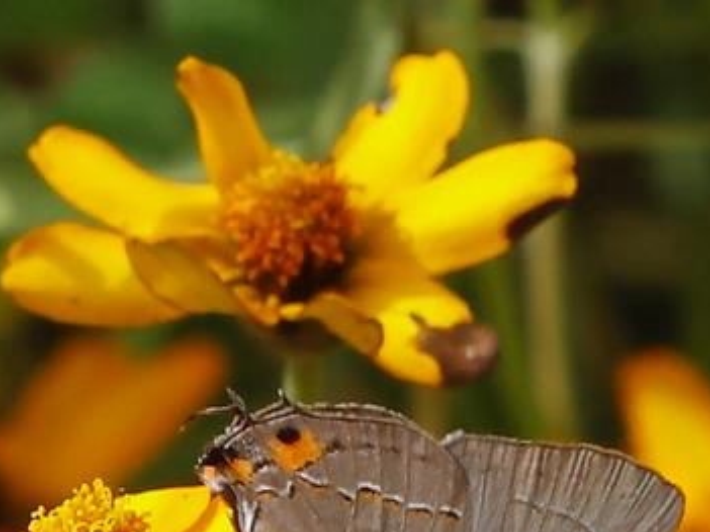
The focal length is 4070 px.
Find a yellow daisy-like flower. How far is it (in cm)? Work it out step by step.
Location: (294, 225)
Edge pixels: (11, 249), (573, 193)
Apparent span = √((573 - 11)² + (249 - 193)²) = 565 px
True span ≈ 3.1 cm
Distance from the camera = focal length × true span / apparent span = 4070 × 3.1 / 565 = 22.3 cm
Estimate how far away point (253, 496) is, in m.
0.196
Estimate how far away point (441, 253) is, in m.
0.220
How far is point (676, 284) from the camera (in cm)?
30.7
